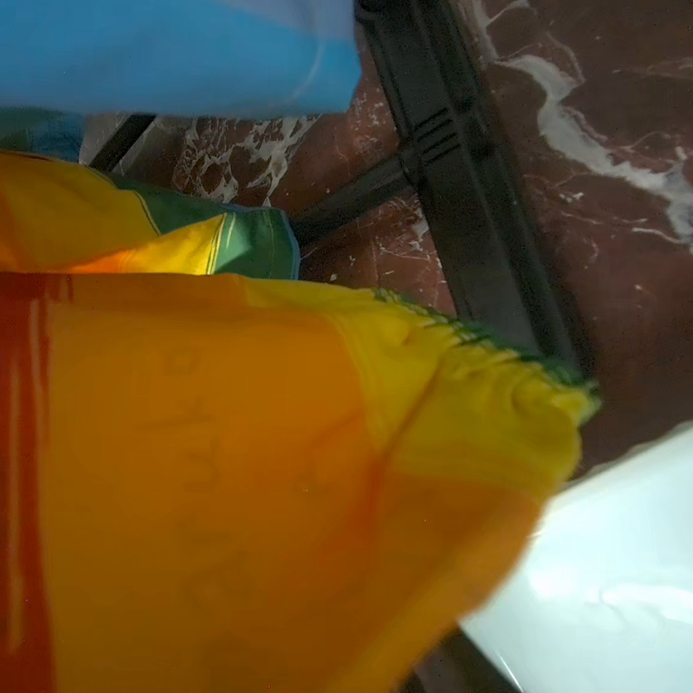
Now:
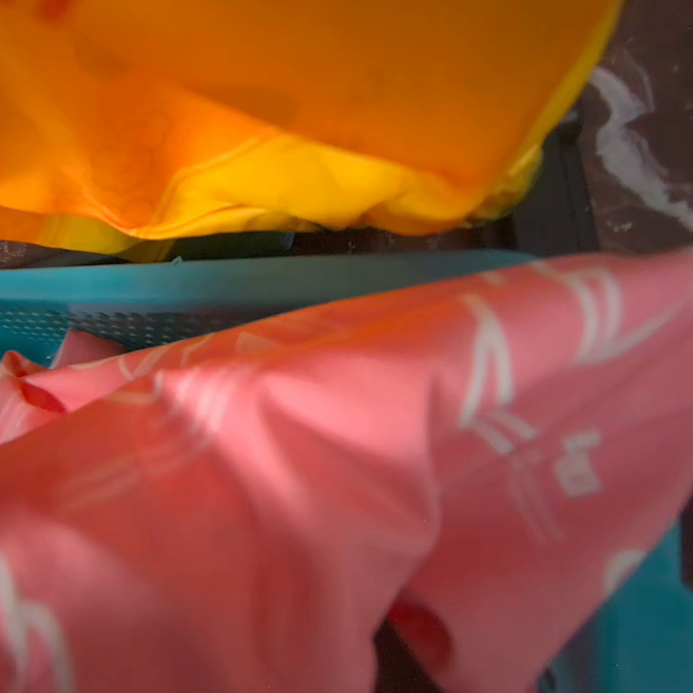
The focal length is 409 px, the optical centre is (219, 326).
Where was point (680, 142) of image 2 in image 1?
[614, 107]
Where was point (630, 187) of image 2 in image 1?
[575, 158]
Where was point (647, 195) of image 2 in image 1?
[592, 162]
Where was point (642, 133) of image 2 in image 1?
[576, 107]
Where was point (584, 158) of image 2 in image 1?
[529, 141]
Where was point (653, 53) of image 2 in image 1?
[574, 29]
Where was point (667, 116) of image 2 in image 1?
[597, 85]
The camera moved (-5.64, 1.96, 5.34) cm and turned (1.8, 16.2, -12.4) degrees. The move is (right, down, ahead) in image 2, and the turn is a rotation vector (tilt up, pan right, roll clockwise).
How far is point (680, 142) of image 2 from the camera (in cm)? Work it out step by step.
Same point in image 1: (614, 107)
Lens distortion: small, but non-square pixels can throw off triangulation
Depth by eye: about 15.9 cm
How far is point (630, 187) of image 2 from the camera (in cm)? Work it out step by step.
Same point in image 1: (575, 158)
Lens distortion: small, but non-square pixels can throw off triangulation
Depth by eye: about 16.6 cm
